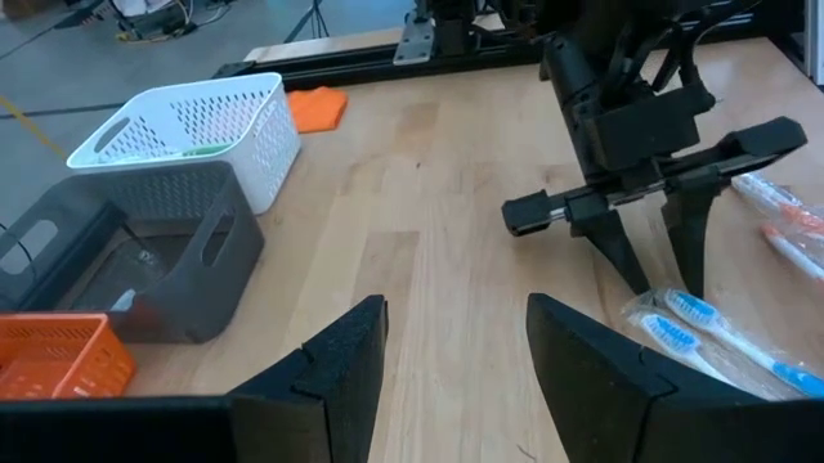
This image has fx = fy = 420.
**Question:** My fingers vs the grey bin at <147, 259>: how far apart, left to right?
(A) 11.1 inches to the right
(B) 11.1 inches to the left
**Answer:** B

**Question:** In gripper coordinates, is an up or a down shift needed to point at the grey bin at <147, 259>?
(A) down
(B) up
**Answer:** A

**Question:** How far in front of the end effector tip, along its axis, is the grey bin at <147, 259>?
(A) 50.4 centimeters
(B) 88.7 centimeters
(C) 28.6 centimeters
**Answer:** C

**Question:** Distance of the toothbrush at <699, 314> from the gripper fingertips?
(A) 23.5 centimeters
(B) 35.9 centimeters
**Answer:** A

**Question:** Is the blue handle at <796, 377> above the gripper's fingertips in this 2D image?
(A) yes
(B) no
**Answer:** B

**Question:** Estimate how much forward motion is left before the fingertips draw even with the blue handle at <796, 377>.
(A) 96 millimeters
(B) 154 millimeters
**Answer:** A

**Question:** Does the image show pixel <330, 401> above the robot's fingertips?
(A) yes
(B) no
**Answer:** B

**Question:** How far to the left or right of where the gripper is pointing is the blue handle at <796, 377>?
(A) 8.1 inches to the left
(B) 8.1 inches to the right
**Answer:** B

